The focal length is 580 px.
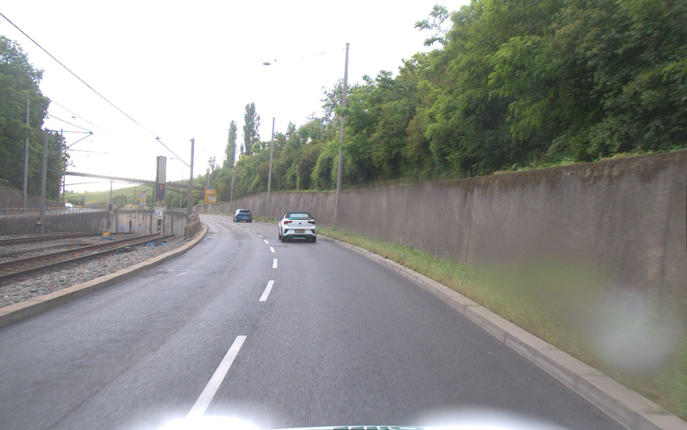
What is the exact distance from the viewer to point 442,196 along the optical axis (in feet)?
56.7

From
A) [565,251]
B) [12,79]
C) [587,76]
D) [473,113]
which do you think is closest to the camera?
[565,251]

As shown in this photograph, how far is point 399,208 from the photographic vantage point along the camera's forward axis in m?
23.1

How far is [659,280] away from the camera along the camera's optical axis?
659 centimetres

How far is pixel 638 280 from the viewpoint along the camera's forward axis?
6.99m

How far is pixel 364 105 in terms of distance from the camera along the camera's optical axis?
3281 centimetres

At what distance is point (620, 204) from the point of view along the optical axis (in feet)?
25.0

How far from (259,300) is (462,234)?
655cm

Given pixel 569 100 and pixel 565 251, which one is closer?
pixel 565 251

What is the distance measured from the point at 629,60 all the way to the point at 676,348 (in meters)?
6.47

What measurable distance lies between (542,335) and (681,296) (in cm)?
151

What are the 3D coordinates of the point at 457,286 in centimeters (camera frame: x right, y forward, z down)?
(203, 1084, 133)

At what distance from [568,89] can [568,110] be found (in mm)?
552

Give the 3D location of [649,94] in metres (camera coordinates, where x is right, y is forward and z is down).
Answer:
(4.66, 8.94, -1.72)

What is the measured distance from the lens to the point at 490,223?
13.0 meters

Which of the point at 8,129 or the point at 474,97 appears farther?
the point at 8,129

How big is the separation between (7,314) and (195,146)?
30.5m

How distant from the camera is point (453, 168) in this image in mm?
22429

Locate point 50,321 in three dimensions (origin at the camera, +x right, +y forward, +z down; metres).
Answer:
(-4.24, 8.19, 1.49)

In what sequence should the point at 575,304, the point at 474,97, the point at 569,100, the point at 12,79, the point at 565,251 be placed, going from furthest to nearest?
the point at 12,79 > the point at 474,97 > the point at 569,100 > the point at 565,251 > the point at 575,304

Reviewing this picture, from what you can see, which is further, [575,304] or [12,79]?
[12,79]

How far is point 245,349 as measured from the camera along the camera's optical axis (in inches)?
270

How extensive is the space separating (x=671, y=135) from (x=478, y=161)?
32.8 feet
